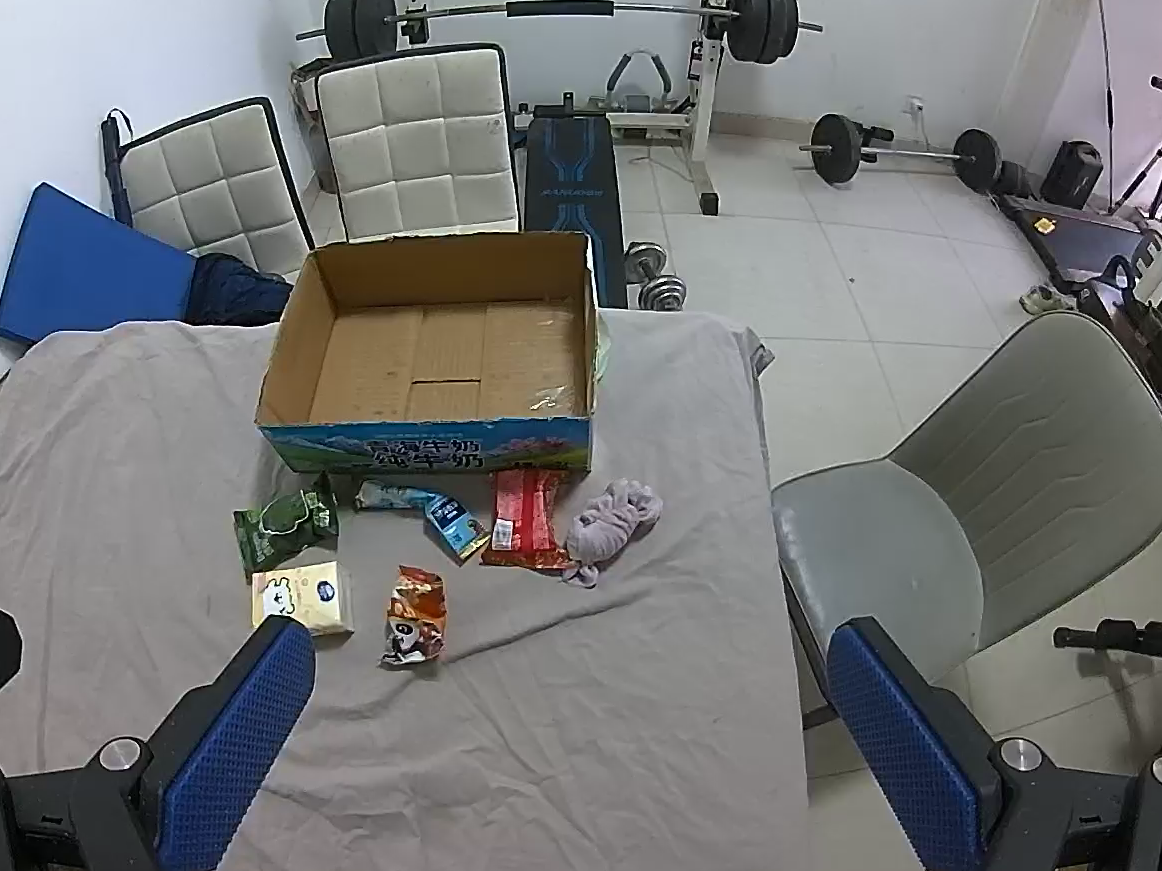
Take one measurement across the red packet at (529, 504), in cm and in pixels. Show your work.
Physical size ~ 10.0 cm
Edges: (523, 567), (534, 468)
Size in pixels = sqrt((534 - 523)**2 + (567 - 468)**2) = 100 px
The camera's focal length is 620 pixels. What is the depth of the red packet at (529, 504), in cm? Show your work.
Depth = focal length * physical size / size in pixels = 620 * 10.0 / 100 = 62.0 cm
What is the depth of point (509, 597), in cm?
57.6
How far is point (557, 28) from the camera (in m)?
1.89
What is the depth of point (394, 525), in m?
0.61
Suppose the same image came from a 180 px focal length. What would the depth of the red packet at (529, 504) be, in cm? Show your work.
Depth = focal length * physical size / size in pixels = 180 * 10.0 / 100 = 18.0 cm
